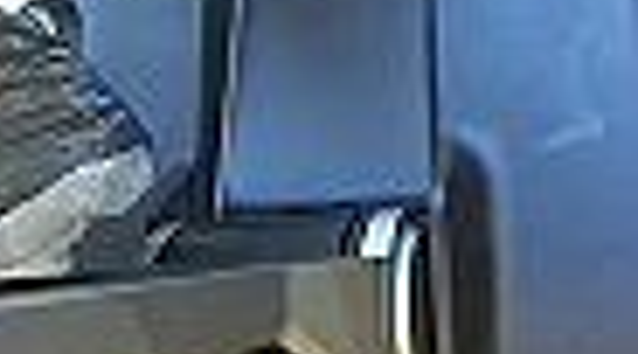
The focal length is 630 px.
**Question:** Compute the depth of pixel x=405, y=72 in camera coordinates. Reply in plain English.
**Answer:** The depth is 18.8 inches.

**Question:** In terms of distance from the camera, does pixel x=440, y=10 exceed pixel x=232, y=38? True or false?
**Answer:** False.

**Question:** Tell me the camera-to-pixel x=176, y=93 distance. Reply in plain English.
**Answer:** Close to 21.2 inches.

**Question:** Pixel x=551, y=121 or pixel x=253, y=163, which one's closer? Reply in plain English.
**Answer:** Should be pixel x=551, y=121.

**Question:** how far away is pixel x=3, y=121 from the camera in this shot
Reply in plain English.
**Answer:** 11.3 inches.

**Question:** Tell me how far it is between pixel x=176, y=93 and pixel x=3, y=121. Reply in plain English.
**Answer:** About 10.0 inches.

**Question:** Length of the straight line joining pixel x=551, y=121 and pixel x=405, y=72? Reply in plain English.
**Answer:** It's about 4.8 inches.

